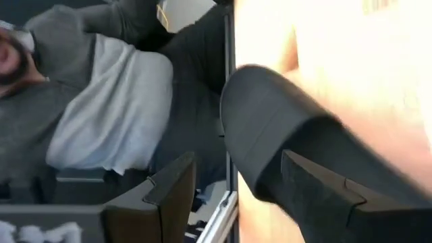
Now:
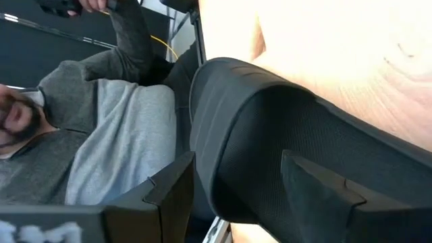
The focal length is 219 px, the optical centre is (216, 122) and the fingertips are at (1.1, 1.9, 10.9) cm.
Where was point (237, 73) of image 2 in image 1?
[286, 93]
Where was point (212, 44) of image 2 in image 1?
[244, 47]
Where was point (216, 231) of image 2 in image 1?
[226, 204]
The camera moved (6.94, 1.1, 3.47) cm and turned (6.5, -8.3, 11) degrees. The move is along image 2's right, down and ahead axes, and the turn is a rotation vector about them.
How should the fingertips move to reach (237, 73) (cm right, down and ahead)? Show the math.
Match in image 1: (286, 93)
Lens distortion: small
Corrected for the turn = (286, 93) rotated by (-6.5, 8.3, -11) degrees = (317, 100)
Disparity in x = 317 - 237 = 80 px
Pixels from centre = 317 - 216 = 101 px
Depth = (focal length · move right - pixels from centre · move ahead) / disparity = (219 · 6.94 - 101 · 3.47) / 80 = (1519.86 - 350.47) / 80 = 1169.39 / 80 = 14.6 cm
Right of the camera = (x - centre x) · depth / focal length = (237 - 216) · 14.6 / 219 = 1.4 cm
Down from the camera = (y - centre y) · depth / focal length = (73 - 122) · 14.6 / 219 = -3.3 cm
From the fingertips = (right, down, depth) - fingertips = (1.4, -3.3, 14.6) - (1.1, 1.9, 10.9) = (0.3, -5.2, 3.7) cm
Between the fingers? no
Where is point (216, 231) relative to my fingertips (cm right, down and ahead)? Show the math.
Match in image 1: (226, 204)
Lens distortion: small
Corrected for the turn = (226, 204) rotated by (-6.5, 8.3, -11) degrees = (279, 229)
Disparity in x = 279 - 216 = 63 px
Pixels from centre = 279 - 216 = 63 px
Depth = (focal length · move right - pixels from centre · move ahead) / disparity = (219 · 6.94 - 63 · 3.47) / 63 = (1519.86 - 218.61) / 63 = 1301.25 / 63 = 20.7 cm
Right of the camera ≈ -0.1 cm
Down from the camera ≈ 10.5 cm
From the fingertips = (right, down, depth) - fingertips = (-0.1, 10.5, 20.7) - (1.1, 1.9, 10.9) = (-1.2, 8.6, 9.8) cm
Between the fingers? no
